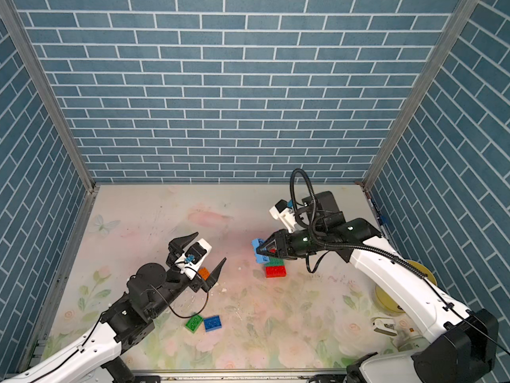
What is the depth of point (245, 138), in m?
1.10
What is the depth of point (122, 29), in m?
0.81
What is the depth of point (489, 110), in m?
0.72
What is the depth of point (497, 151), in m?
0.69
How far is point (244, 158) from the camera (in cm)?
116.2
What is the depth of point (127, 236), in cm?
106.9
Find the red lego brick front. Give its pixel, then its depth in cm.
(271, 271), 93.9 cm
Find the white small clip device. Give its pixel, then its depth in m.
(383, 325), 0.848 m
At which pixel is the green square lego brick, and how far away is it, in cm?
(194, 321), 85.7 cm
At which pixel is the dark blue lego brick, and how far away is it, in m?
(211, 324), 0.859 m
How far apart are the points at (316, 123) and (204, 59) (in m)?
0.45
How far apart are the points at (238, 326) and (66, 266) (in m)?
0.62
